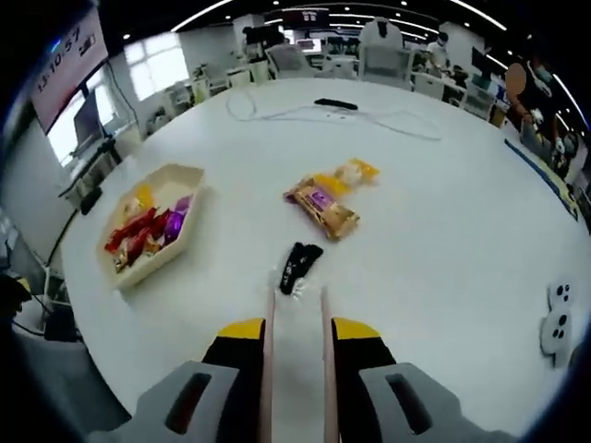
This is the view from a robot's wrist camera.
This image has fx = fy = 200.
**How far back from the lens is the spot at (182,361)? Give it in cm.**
13.9 centimetres

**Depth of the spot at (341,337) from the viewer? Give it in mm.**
80 millimetres

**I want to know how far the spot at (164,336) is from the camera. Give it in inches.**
6.2 inches

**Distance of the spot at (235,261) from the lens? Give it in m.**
0.220 metres

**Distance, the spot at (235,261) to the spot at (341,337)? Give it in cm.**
16.9 centimetres

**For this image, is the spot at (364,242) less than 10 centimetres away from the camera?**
No

